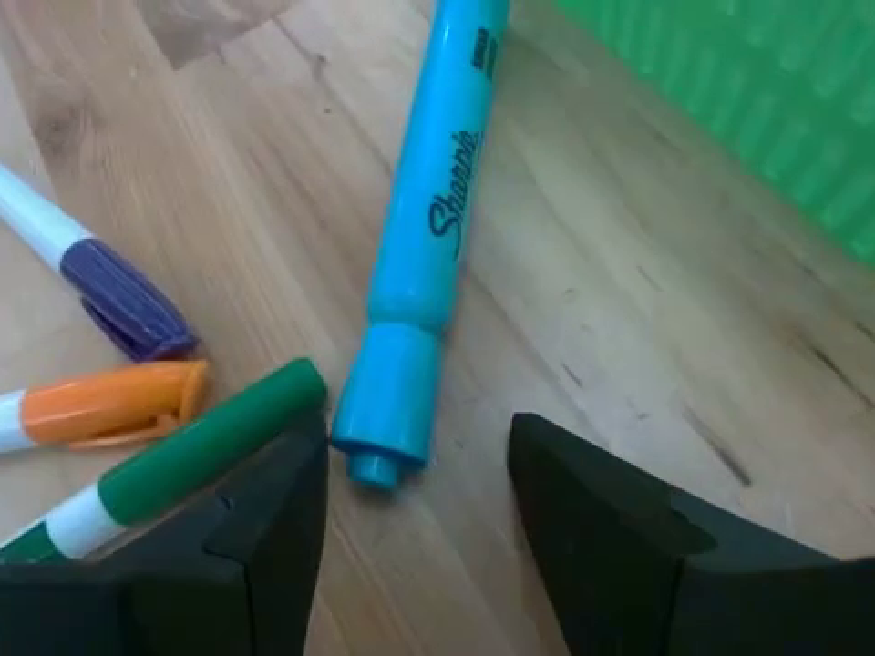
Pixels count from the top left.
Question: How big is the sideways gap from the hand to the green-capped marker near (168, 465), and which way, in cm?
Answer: left by 5

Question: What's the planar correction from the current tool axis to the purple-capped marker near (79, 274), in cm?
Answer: left by 7 / up by 2

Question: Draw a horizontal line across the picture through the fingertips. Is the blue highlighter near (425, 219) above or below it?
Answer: above

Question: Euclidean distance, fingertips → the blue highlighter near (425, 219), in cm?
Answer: 4

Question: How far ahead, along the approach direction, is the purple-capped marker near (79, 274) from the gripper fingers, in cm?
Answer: 3

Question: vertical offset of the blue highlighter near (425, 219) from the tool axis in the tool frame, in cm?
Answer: up by 4

